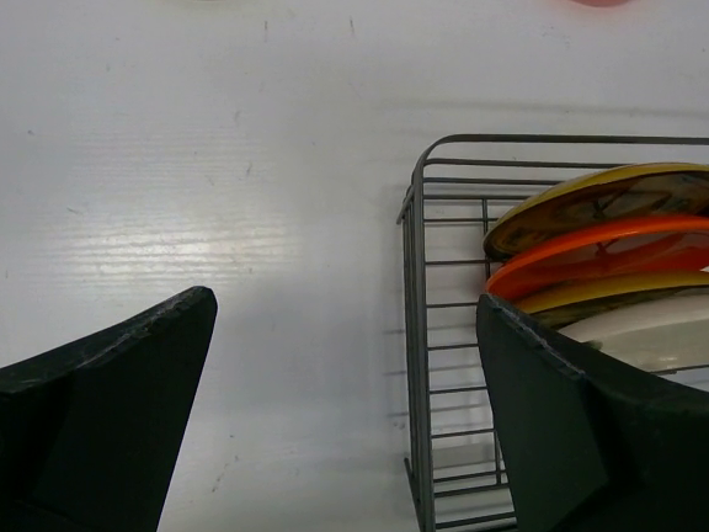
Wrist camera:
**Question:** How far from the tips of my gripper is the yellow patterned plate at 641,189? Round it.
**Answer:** about 0.18 meters

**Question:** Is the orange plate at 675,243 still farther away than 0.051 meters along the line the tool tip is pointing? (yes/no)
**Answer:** yes

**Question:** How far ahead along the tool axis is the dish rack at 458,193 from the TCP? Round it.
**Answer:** about 0.19 meters

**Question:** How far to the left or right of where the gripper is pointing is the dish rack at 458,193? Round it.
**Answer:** 0.08 meters right

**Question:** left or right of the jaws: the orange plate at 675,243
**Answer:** right

